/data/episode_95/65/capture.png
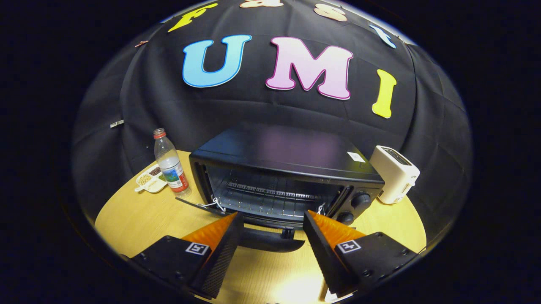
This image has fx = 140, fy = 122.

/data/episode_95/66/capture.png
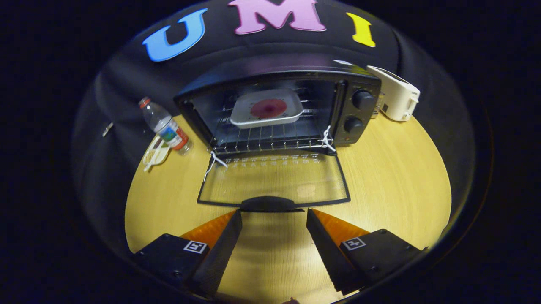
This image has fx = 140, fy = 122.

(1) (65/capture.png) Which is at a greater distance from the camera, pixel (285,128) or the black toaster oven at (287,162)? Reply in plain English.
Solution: Pixel (285,128) is more distant.
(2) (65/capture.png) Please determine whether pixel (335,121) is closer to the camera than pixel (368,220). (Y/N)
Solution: N
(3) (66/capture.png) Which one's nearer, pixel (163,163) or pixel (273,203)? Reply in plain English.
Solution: Closer: pixel (273,203)
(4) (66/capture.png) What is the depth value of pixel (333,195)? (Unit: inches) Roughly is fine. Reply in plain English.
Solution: It's roughly 8 in from the lens.
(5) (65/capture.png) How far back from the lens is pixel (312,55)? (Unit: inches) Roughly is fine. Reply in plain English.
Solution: I'd say 16 in.
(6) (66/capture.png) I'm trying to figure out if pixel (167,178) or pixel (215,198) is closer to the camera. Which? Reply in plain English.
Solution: Looks like pixel (215,198).
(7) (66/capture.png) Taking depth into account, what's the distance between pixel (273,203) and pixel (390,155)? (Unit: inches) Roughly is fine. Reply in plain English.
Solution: It's about 11 in.
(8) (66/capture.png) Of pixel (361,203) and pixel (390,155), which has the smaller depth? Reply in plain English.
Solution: Going with pixel (361,203).
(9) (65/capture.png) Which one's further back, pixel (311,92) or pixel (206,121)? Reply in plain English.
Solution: Pixel (206,121) is further.
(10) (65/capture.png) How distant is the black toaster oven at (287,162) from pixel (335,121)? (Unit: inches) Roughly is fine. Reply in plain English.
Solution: roughly 18 in
